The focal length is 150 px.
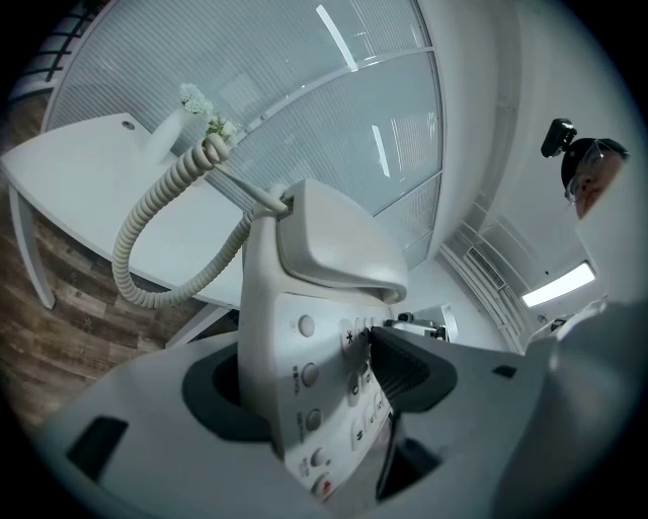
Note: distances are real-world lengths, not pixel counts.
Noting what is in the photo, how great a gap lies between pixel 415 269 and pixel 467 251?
43.16 inches

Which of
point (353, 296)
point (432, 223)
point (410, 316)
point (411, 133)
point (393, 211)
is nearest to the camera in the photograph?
point (353, 296)

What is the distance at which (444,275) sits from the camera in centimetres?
274.5

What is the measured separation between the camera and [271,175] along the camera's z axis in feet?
2.374

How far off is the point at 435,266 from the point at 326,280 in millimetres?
3709

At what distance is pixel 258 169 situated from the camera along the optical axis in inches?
26.48

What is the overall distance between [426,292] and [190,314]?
3.482 meters

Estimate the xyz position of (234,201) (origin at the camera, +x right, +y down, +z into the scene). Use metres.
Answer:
(-0.483, -0.304, 0.723)

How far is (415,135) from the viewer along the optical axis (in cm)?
81.8

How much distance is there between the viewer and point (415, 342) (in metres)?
0.061

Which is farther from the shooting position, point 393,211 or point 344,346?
point 393,211

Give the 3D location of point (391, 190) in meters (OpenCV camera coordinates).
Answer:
(0.542, -0.553, 1.129)

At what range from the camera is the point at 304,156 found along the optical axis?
0.716 m

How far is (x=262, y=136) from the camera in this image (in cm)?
56.4

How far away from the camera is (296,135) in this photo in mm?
621

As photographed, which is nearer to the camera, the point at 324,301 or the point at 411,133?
the point at 324,301

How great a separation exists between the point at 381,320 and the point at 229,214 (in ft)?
2.409
